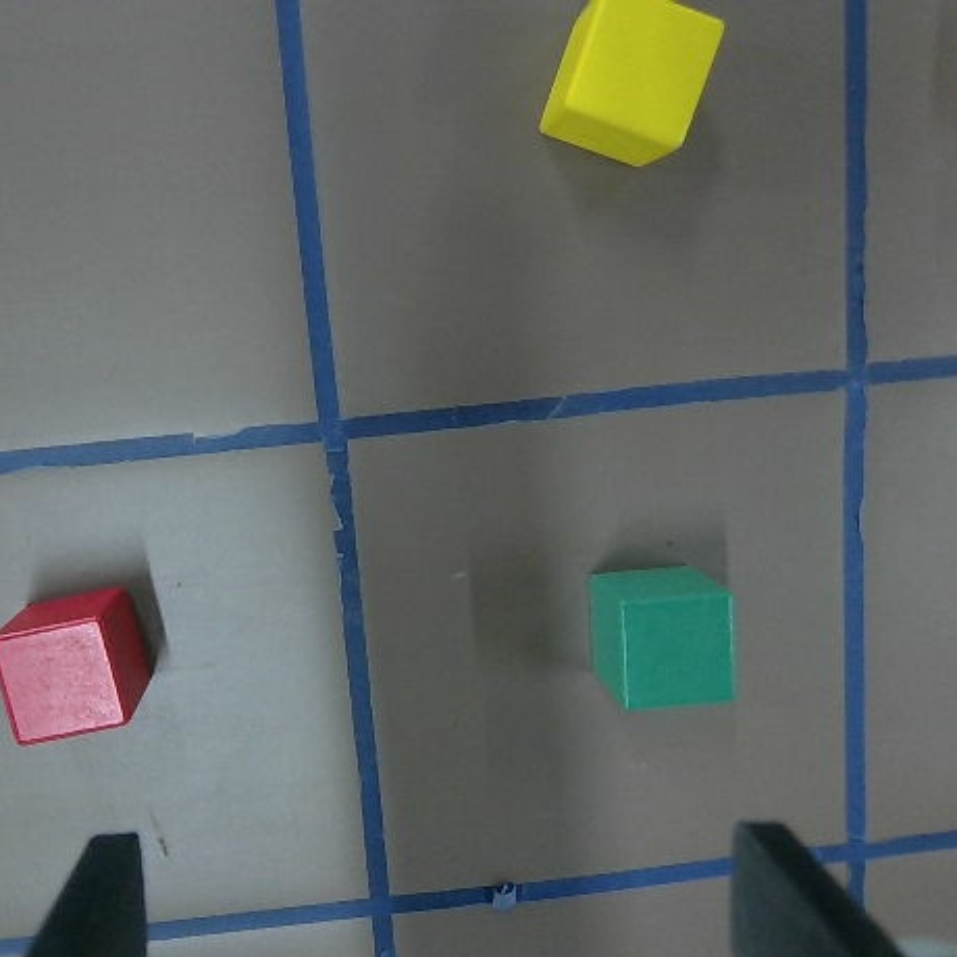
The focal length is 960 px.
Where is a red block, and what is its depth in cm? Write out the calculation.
Pixel: (69, 656)
Edges: (58, 600), (87, 730)
Apparent size = √((87 - 58)² + (730 - 600)²) = 133 px
Physical size ≈ 5.9 cm
Distance from the camera = focal length · physical size / apparent size = 960 · 5.9 / 133 = 42.6 cm
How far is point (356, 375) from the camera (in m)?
0.43
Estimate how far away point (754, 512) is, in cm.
45.2
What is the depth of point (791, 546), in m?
0.46
